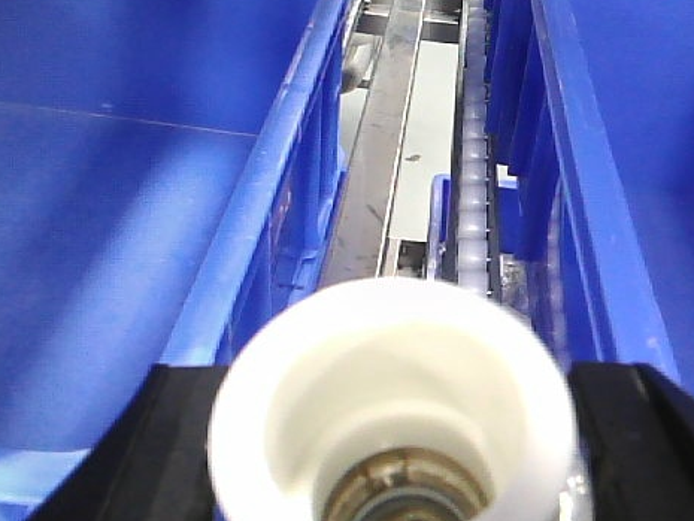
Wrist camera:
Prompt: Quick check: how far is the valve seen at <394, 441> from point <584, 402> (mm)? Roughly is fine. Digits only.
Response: 28

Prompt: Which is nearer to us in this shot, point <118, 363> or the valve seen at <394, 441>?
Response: valve seen at <394, 441>

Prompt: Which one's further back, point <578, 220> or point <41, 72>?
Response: point <41, 72>

